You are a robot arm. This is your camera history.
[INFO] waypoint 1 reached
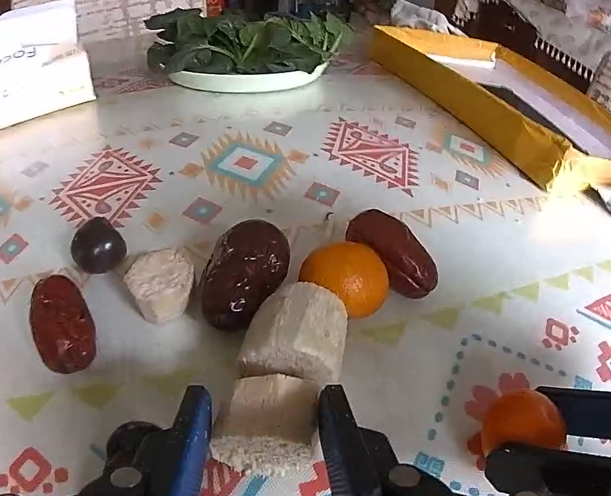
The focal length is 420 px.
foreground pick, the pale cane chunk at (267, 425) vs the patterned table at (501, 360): The pale cane chunk.
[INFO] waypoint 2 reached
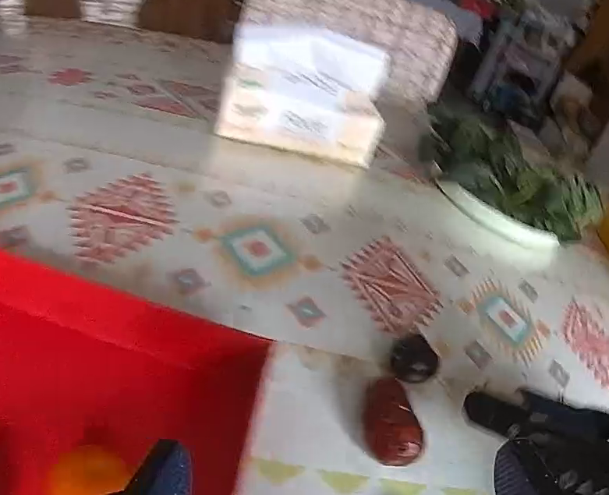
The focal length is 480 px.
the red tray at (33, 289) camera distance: 8.0 inches.
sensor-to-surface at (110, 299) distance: 7.9 inches.
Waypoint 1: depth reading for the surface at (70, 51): 11.9 inches.
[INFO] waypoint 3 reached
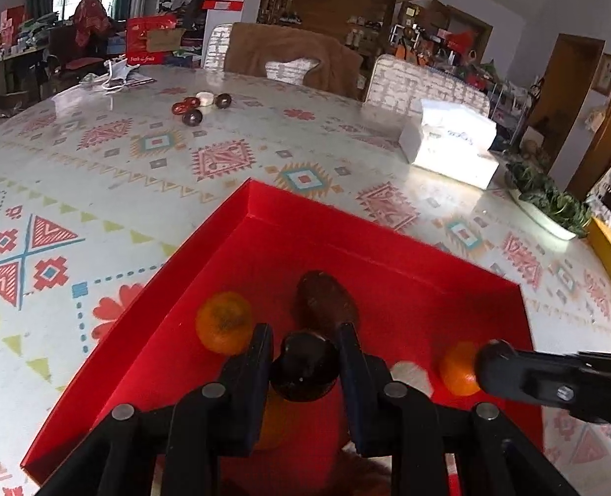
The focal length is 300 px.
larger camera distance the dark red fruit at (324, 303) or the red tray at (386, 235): The red tray.
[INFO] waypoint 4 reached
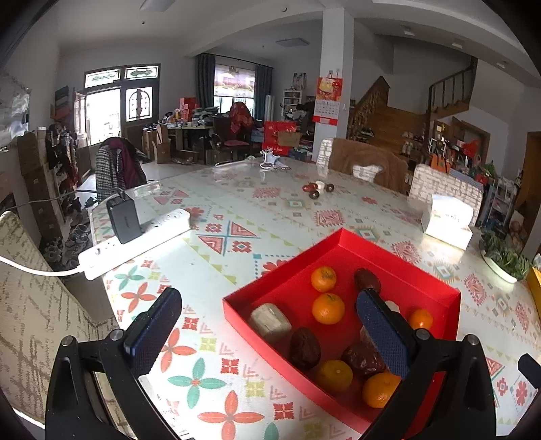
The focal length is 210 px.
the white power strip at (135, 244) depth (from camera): 11.0 inches.
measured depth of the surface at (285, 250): 13.1 inches.
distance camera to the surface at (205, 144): 135.3 inches.
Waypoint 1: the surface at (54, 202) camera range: 8.8 inches.
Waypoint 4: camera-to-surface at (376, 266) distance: 11.8 inches.
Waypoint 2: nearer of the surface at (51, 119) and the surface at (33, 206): The surface at (33, 206).
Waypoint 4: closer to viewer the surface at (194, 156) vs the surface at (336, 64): The surface at (336, 64).
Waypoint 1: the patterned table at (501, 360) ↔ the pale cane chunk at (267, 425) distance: 4.7 inches.
